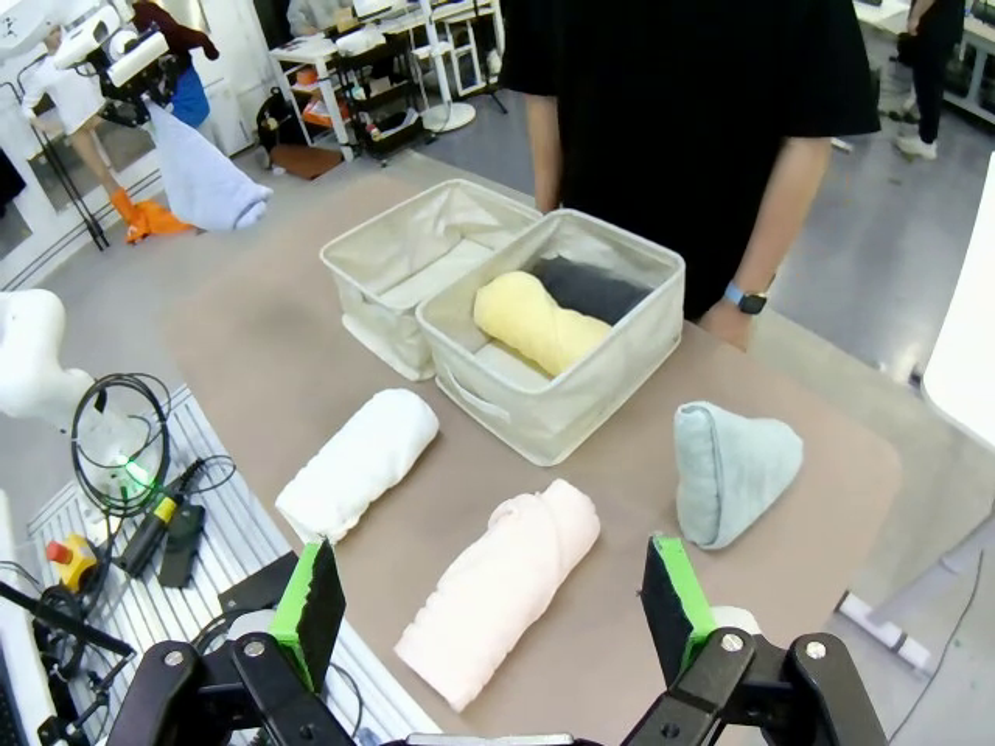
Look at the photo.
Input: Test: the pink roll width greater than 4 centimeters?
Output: yes
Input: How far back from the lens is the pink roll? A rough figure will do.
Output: 50 centimeters
